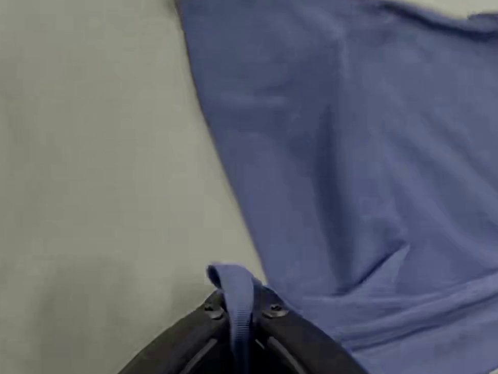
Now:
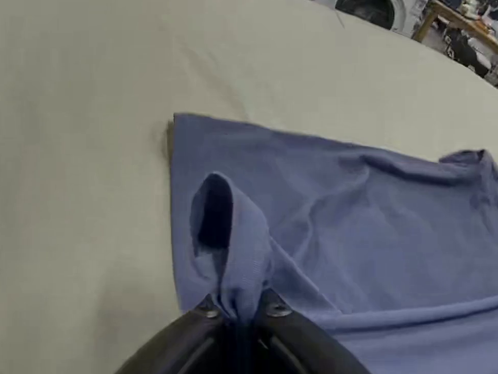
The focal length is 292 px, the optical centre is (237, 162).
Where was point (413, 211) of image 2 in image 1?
[446, 56]
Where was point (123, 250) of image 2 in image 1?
[137, 91]
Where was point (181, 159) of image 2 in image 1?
[191, 9]
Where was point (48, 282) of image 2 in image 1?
[52, 139]
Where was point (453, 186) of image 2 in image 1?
[482, 39]
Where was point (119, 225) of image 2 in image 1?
[130, 70]
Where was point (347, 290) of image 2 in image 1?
[398, 118]
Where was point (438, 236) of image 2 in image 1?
[477, 81]
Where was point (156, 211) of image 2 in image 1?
[170, 53]
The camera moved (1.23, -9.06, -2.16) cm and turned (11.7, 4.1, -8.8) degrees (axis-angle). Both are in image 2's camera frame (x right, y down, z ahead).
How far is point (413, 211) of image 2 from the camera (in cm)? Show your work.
Match in image 1: (446, 56)
Lens distortion: too large to triangulate
Estimated depth: about 32.8 cm
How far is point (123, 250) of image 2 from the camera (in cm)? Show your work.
Match in image 1: (137, 91)
Lens distortion: too large to triangulate
Estimated depth: about 21.3 cm
